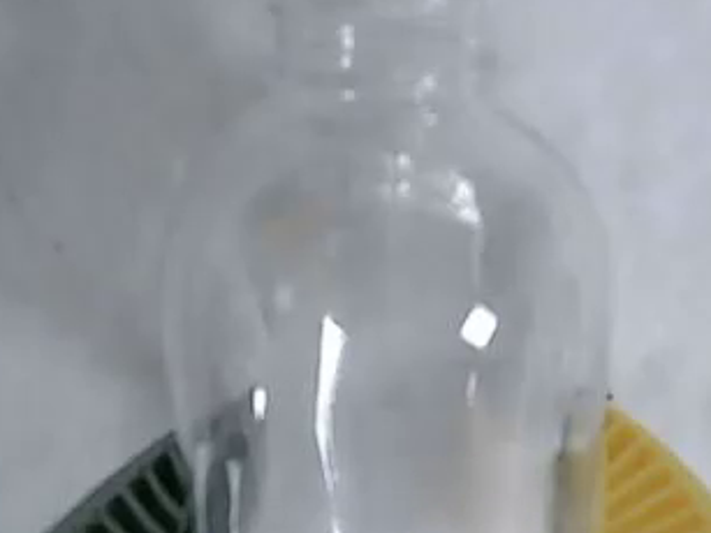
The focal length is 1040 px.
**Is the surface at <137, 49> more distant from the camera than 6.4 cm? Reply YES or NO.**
YES

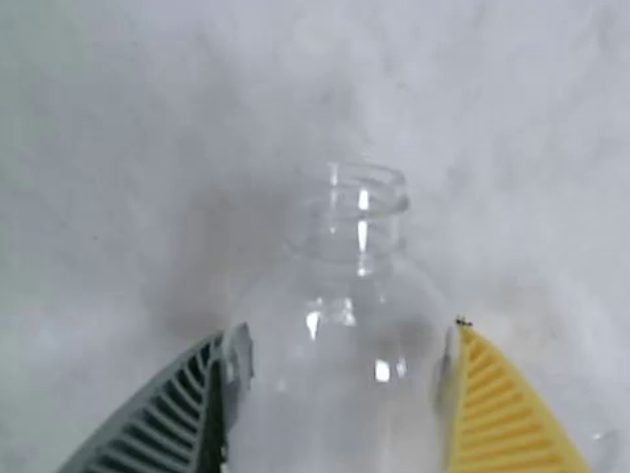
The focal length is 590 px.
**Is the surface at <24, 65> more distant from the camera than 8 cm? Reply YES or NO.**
YES

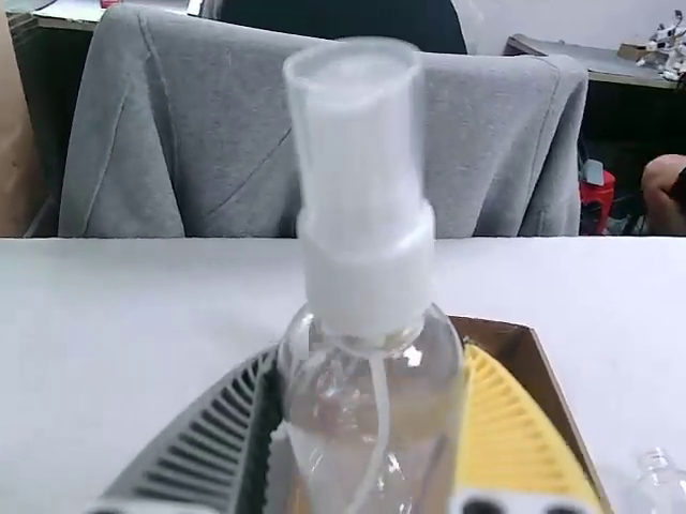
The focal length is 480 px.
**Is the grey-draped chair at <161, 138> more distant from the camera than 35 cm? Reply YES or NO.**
YES

